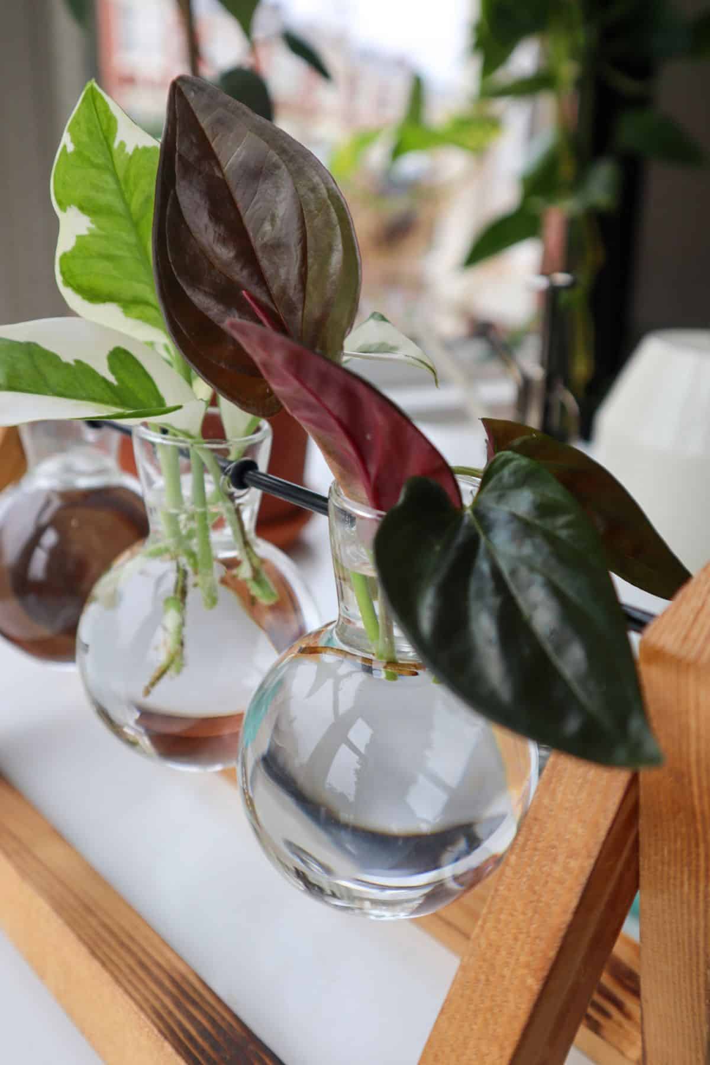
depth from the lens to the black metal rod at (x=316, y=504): 34.5 cm
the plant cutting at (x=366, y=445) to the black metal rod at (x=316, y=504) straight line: 7.0 cm
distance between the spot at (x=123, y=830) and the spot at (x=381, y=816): 13.8 cm
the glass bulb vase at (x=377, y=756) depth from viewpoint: 30.7 cm
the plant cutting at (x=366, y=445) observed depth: 27.6 cm
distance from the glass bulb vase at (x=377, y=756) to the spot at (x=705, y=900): 7.2 cm
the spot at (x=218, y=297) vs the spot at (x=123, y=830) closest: the spot at (x=218, y=297)
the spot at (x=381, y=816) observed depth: 30.9 cm
